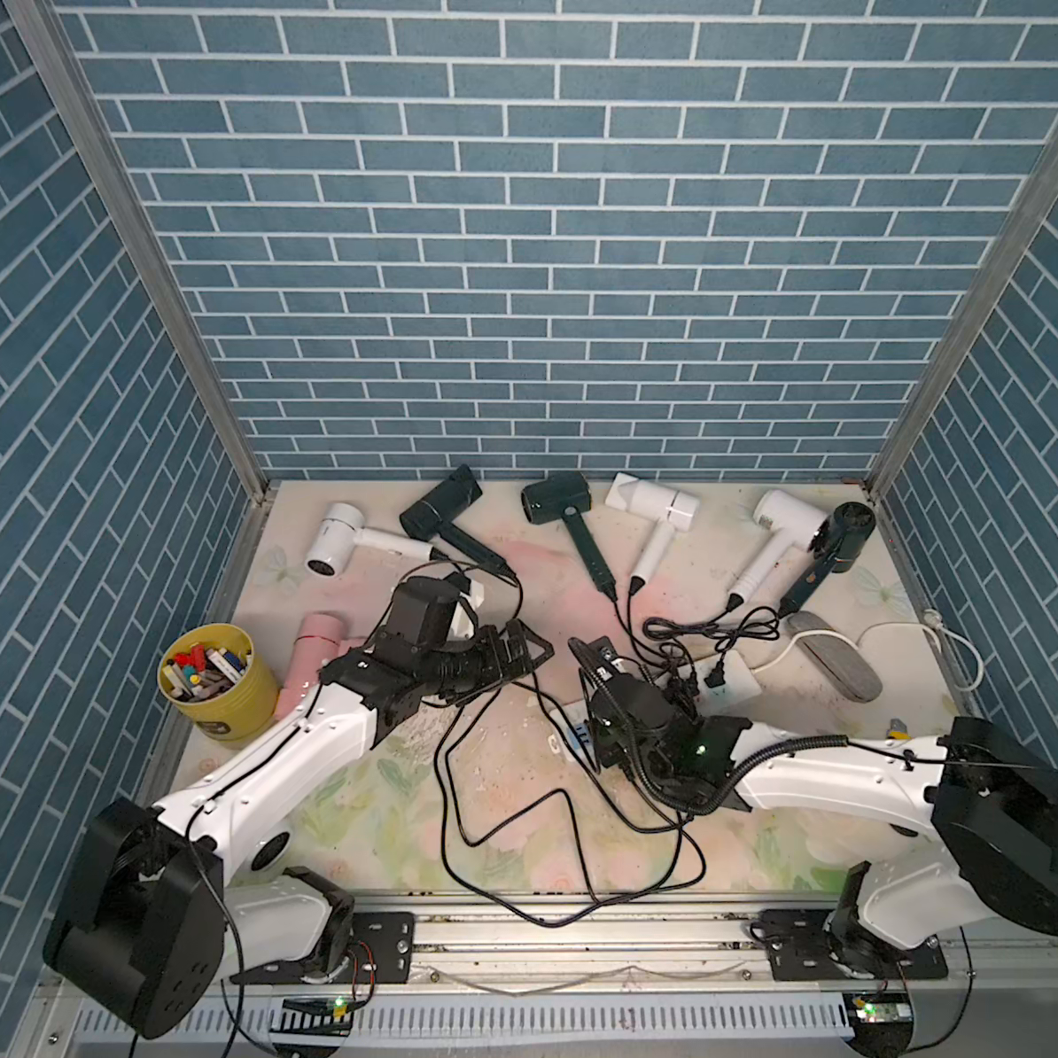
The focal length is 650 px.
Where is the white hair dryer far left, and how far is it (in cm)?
(338, 532), 109.3 cm
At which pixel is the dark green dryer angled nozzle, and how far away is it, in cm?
(433, 516), 111.4 cm
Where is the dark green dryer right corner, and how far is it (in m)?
(836, 543), 1.068 m
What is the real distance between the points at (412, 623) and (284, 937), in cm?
29.9
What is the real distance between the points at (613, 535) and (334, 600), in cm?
48.6
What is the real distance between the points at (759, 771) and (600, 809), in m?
0.34
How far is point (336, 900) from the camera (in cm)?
65.0
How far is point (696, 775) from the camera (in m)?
0.61
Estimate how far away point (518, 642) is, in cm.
73.1
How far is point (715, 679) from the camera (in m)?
0.94
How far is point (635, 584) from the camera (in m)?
1.07
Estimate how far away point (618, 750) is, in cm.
67.2
